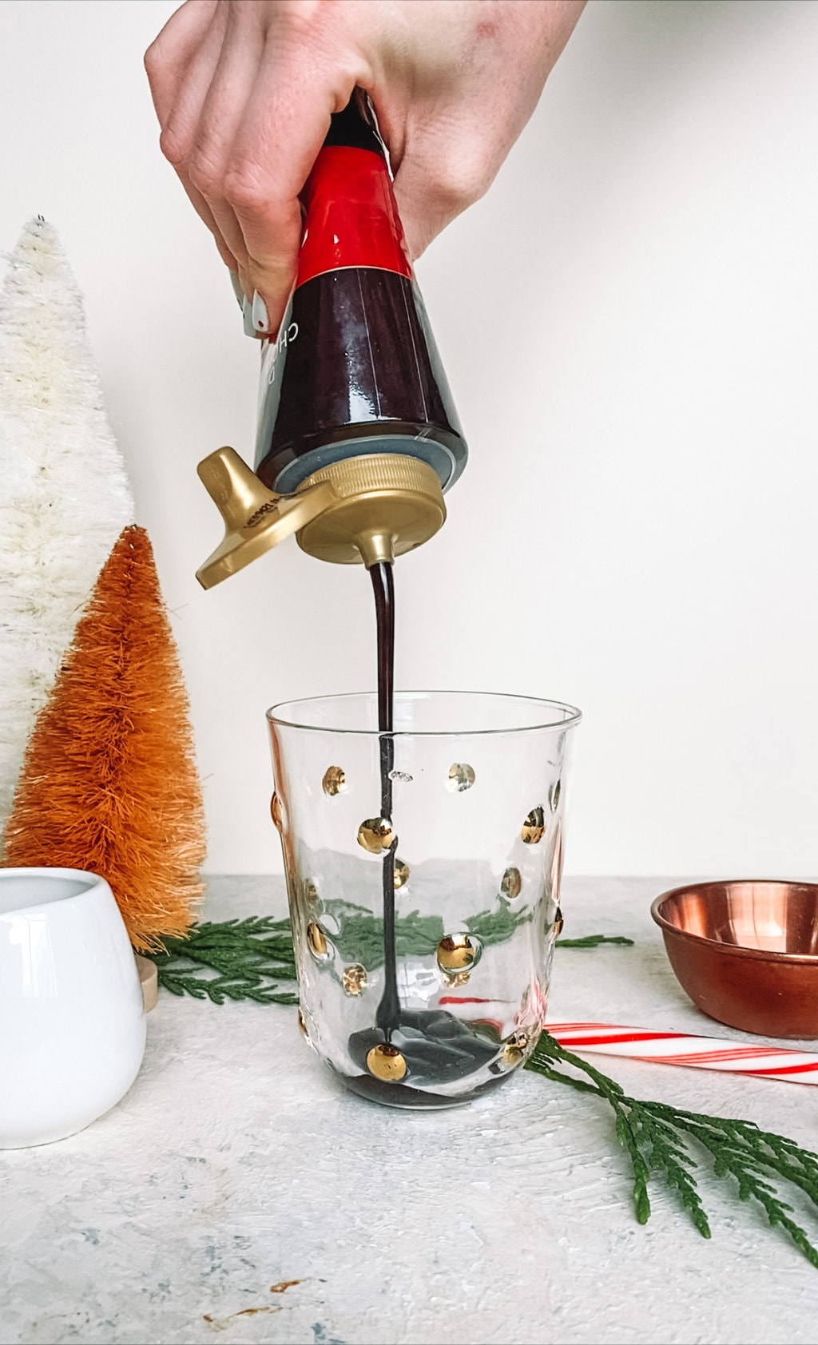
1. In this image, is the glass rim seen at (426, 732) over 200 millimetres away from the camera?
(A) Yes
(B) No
A
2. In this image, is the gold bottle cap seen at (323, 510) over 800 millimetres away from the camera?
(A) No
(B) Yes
A
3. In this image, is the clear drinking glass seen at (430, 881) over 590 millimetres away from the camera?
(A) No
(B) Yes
A
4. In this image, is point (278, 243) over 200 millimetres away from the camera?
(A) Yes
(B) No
A
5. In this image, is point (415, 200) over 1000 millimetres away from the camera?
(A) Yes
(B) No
B
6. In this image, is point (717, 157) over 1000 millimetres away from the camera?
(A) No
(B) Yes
A
